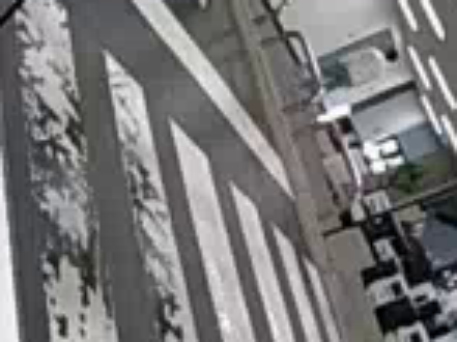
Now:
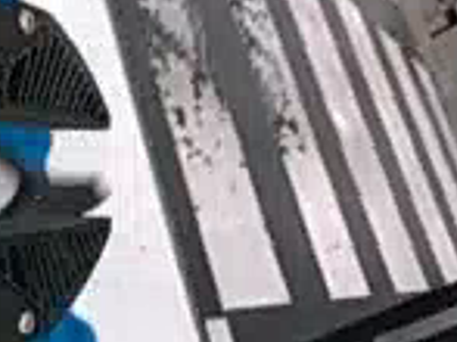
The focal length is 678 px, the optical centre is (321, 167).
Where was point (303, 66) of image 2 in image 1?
[196, 269]
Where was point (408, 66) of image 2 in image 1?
[299, 265]
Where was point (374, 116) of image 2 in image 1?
[261, 320]
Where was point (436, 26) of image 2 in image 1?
[329, 227]
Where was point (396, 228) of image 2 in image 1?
out of view
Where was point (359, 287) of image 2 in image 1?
out of view
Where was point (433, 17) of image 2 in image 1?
[327, 216]
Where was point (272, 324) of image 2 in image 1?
out of view
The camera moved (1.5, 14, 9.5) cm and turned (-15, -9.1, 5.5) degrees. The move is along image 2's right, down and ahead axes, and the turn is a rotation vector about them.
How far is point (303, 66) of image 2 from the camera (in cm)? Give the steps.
In image 1: (196, 269)
Lens distortion: small
Corrected for the turn = (196, 269) rotated by (15, 9.1, -5.5) degrees = (308, 96)
Shift in y = 96 − 66 = 30 px
Pixels from centre = 96 − 167 = -71 px
Depth = (focal length × move down − pixels from centre × move ahead) / shift = (678 × 14 − (-71) × 9.5) / 30 = (9492 − (-674.5)) / 30 = 10166.5 / 30 = 338.9 cm
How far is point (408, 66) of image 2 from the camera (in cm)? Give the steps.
In image 1: (299, 265)
Lens distortion: small
Corrected for the turn = (299, 265) rotated by (15, 9.1, -5.5) degrees = (408, 83)
Shift in y = 83 − 66 = 17 px
Pixels from centre = 83 − 167 = -84 px
Depth = (focal length × move down − pixels from centre × move ahead) / shift = (678 × 14 − (-84) × 9.5) / 17 = (9492 − (-798)) / 17 = 10290 / 17 = 605.3 cm
